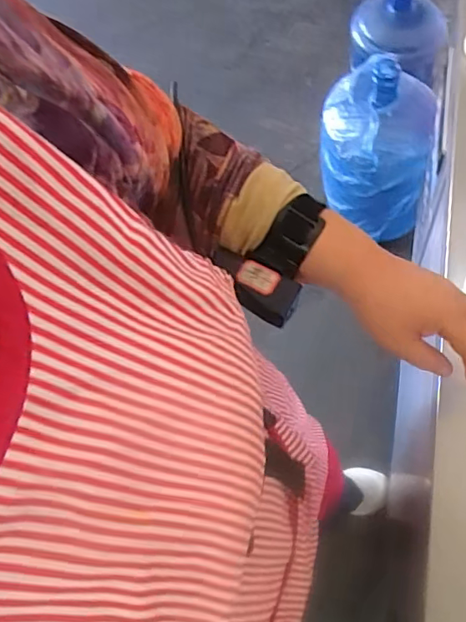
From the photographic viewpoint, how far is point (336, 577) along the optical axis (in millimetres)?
1155

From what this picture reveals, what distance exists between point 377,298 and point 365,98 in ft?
2.774

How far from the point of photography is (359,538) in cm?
116.2

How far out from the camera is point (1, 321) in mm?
206

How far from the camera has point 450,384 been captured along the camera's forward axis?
555mm

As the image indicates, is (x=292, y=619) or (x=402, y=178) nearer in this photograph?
(x=292, y=619)

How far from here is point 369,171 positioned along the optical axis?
111.4 centimetres

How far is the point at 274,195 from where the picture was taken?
1.281 feet

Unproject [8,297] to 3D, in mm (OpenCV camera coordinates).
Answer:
(-74, -5, 208)

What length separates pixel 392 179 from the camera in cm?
110.8

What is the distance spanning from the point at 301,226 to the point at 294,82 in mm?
1697

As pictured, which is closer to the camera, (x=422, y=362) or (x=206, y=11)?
(x=422, y=362)

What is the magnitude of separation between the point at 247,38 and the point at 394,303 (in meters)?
1.819

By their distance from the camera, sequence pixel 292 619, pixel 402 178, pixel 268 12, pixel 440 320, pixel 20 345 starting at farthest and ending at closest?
pixel 268 12 > pixel 402 178 > pixel 292 619 > pixel 440 320 > pixel 20 345

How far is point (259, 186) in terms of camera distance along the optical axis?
392 mm

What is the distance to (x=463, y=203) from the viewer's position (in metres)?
0.748

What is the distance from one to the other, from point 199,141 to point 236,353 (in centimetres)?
16.3

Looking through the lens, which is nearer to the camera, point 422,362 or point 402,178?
point 422,362

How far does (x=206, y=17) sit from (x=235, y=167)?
6.043 feet

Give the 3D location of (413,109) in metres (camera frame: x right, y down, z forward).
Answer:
(0.400, -0.439, 1.073)

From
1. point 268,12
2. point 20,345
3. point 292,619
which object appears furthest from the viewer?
point 268,12

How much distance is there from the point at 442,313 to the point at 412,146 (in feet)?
2.737

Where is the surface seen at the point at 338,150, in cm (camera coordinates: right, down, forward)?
(24.8, -36.0, 114.3)
